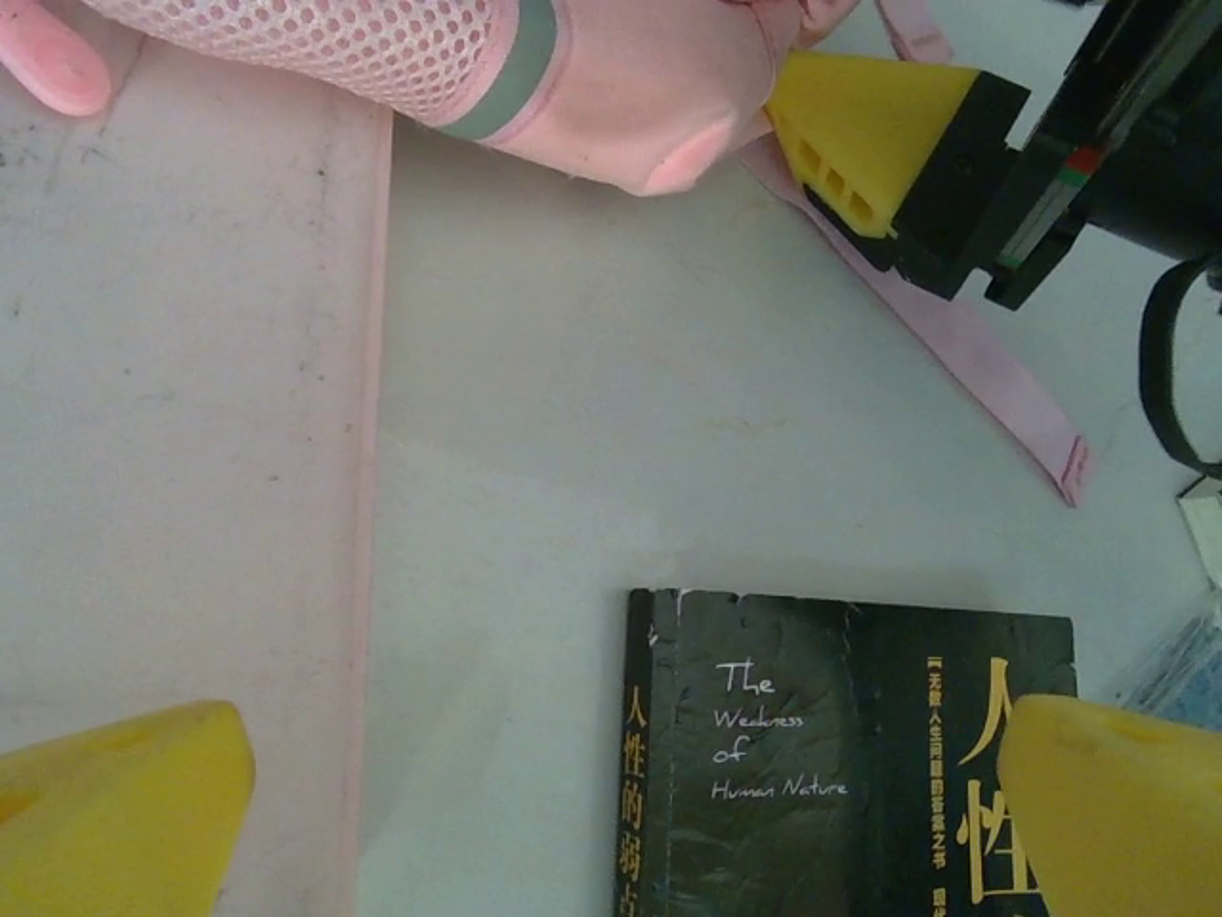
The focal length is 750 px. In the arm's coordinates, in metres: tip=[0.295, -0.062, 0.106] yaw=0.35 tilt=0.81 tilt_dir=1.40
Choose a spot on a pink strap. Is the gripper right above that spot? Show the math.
Pink strap: pixel (951, 329)
Spot straight below the gripper: (443, 690)
Error right in the image ≈ 0.177 m
Error up in the image ≈ 0.116 m
Image right, in the arm's axes = (cos(yaw), sin(yaw)) = (cos(0.35), sin(0.35)) = (0.939, 0.343)
Image up, in the arm's axes = (-sin(yaw), cos(yaw)) = (-0.343, 0.939)
Move = error right · image right + error up · image up = 0.177 · (0.939, 0.343) + 0.116 · (-0.343, 0.939) = (0.126, 0.170) m
Target = tip + move = (0.295, -0.062) + (0.126, 0.170) = (0.421, 0.108) m
Distance to move = √(0.126² + 0.170²) = 0.212 m
Lined up (within 0.02 m)? 0.212 ≥ 0.02, so no
